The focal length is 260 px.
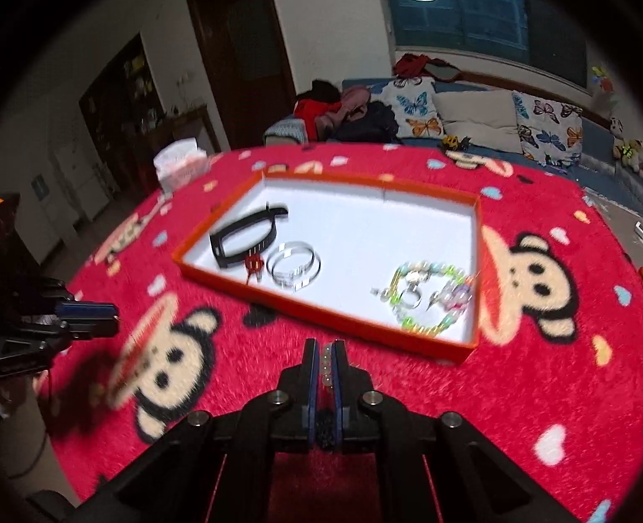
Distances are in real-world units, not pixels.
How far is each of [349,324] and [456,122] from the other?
1.733 metres

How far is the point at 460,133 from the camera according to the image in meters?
1.305

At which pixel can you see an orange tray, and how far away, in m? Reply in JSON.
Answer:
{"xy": [322, 315], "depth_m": 0.186}

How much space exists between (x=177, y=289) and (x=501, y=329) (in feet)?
1.085

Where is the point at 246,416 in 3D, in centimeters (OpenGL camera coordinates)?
(-2.3, -4.7, -6.7)

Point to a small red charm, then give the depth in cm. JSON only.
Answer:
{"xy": [253, 264], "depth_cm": 25.7}

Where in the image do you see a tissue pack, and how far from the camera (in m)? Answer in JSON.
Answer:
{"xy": [179, 164], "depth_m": 0.481}

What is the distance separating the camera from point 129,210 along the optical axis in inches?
102.59

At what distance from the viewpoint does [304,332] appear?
20.5 cm

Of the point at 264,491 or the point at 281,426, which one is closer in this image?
the point at 264,491

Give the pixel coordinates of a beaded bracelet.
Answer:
[327,365]

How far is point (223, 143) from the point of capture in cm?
244.1

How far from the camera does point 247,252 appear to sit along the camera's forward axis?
262 mm

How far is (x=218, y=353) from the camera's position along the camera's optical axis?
0.648 feet

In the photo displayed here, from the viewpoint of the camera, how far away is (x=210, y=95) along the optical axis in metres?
2.047

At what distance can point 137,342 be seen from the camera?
0.216 meters

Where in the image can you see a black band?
[242, 239]

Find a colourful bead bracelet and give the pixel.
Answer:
(431,294)

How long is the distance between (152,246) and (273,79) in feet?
7.647

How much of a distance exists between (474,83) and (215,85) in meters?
2.289

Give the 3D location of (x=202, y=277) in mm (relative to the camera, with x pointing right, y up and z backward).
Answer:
(-124, -15, -249)

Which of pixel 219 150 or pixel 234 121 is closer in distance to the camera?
pixel 234 121

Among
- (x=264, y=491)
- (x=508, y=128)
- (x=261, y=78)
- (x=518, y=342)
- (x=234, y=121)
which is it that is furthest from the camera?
(x=234, y=121)
